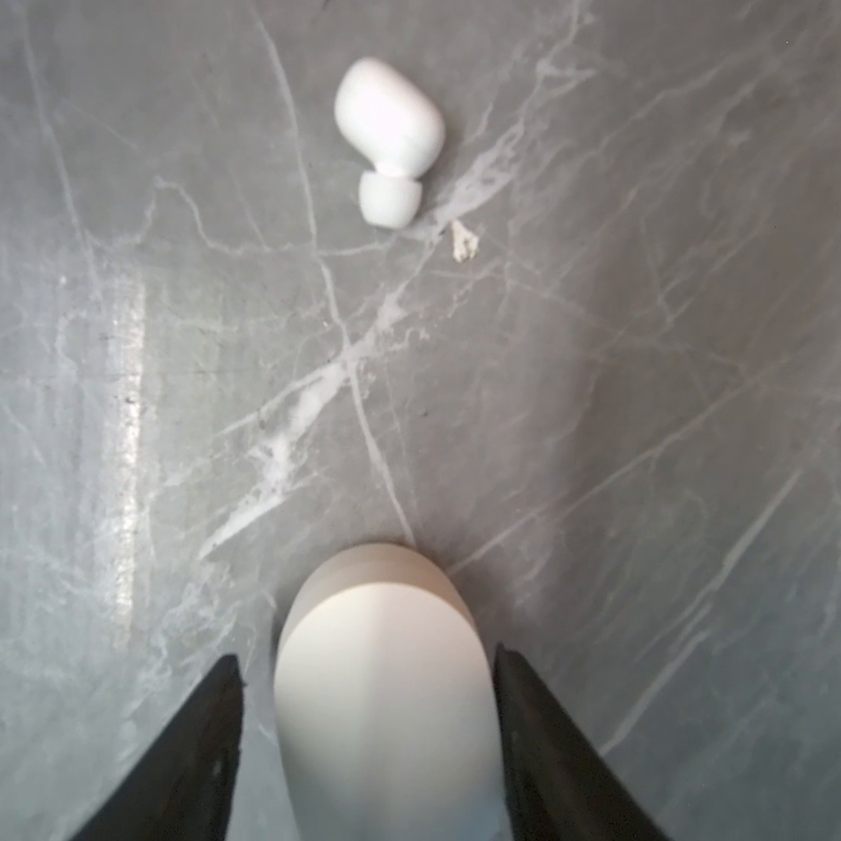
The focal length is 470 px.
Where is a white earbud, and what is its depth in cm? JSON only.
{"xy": [387, 118], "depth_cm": 8.4}
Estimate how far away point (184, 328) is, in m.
0.100
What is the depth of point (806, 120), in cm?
9.9
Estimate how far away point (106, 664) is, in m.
0.108
